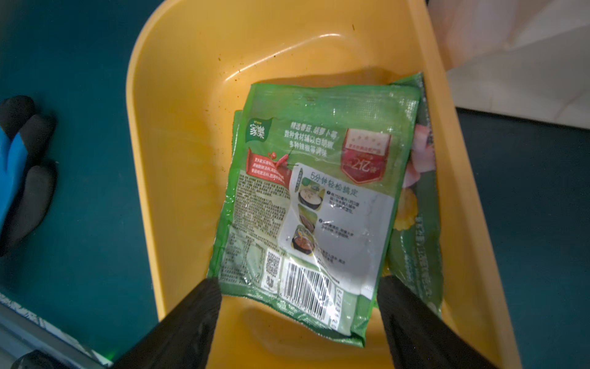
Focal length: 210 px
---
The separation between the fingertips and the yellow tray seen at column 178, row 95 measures 15 cm.
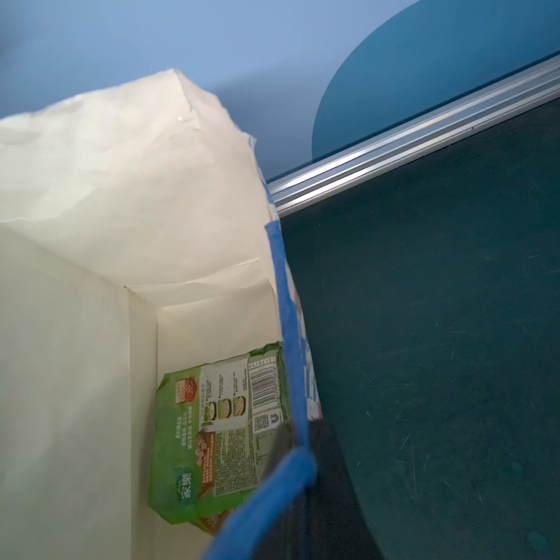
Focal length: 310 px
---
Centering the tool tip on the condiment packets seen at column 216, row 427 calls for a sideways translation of 7 cm left.
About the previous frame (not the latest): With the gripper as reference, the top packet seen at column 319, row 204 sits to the right.
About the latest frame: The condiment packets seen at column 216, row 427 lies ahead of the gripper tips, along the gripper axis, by 12 cm.
